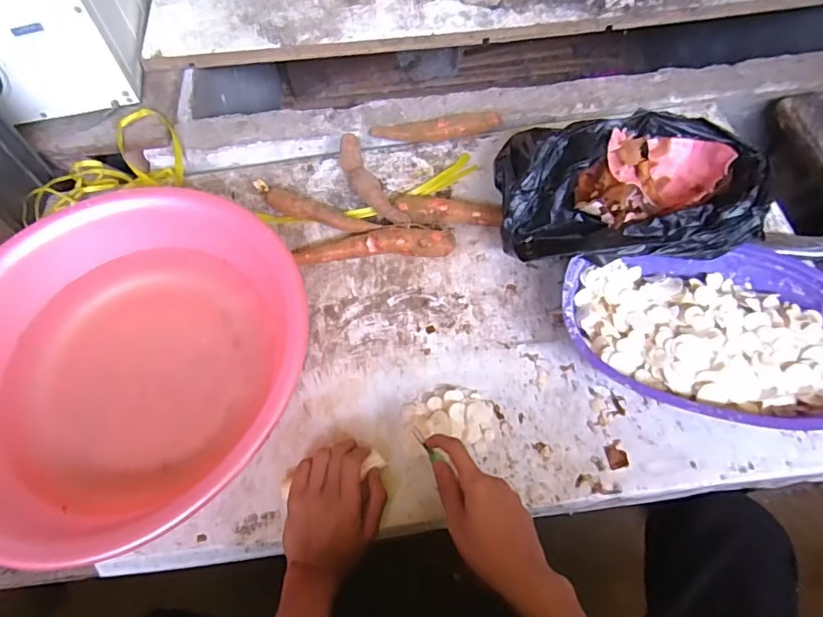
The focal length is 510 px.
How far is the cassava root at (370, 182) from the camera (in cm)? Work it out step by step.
Endpoints: (343, 134), (401, 225)
True span ≈ 15.7 cm
Apparent span = √((401 - 343)² + (225 - 134)²) = 108 px
Distance from the camera = focal length × true span / apparent span = 510 × 15.7 / 108 = 74.1 cm
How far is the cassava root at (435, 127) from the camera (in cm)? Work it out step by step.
Endpoints: (373, 137), (501, 117)
True span ≈ 20.1 cm
Apparent span = √((501 - 373)² + (137 - 117)²) = 130 px
Distance from the camera = focal length × true span / apparent span = 510 × 20.1 / 130 = 78.9 cm
